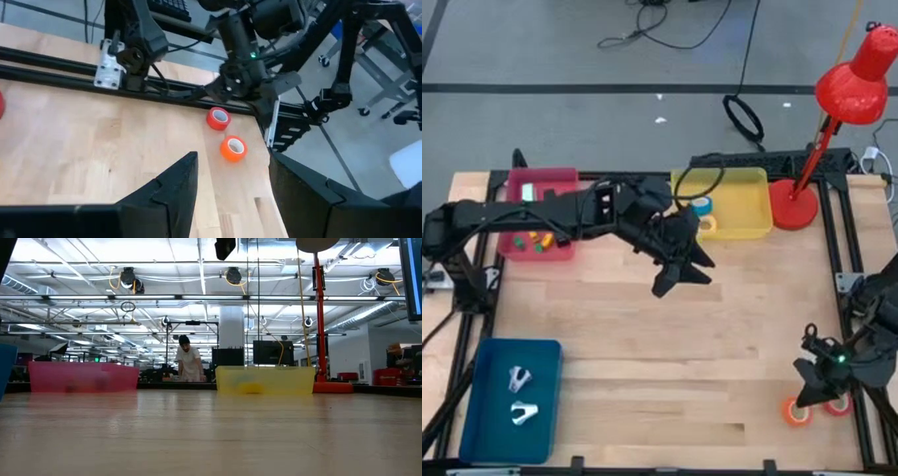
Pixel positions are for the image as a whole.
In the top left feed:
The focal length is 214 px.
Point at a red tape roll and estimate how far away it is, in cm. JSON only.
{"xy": [219, 118], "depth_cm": 57.1}
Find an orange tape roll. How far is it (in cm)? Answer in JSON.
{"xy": [232, 148], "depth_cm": 52.0}
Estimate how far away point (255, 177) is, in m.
0.509
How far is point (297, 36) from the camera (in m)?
0.487
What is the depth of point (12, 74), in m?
0.413
